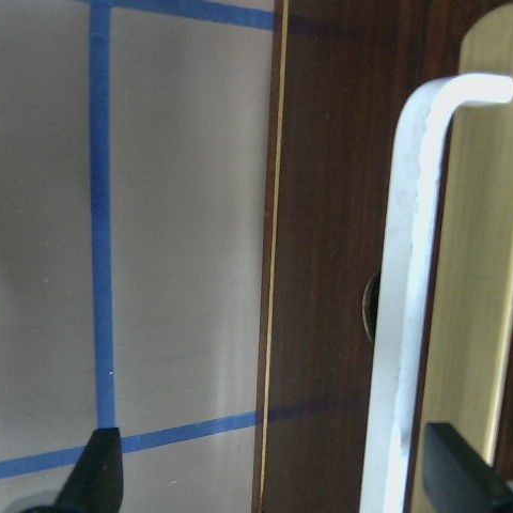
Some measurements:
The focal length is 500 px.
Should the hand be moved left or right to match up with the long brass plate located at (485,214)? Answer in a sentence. To grasp the long brass plate located at (485,214), the jaws have to slide right.
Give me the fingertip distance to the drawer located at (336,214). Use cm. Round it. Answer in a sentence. Measured from the fingertips, the drawer located at (336,214) is 11 cm away.
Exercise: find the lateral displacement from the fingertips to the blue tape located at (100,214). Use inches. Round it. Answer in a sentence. The arm's lateral step to align the jaws with the blue tape located at (100,214) is 3 in to the left.
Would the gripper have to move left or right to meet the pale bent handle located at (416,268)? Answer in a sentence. In the photo, the pale bent handle located at (416,268) is found to the right of the gripper.
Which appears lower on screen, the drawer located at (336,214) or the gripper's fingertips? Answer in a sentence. In the photo, the gripper's fingertips appear lower than the drawer located at (336,214).
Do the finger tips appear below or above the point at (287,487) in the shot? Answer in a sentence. The finger tips appear above the point at (287,487) in the shot.
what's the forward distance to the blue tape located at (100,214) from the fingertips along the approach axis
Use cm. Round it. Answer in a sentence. Ignoring sideways offset, the blue tape located at (100,214) is ahead of the fingertips along the approach axis by 11 cm.
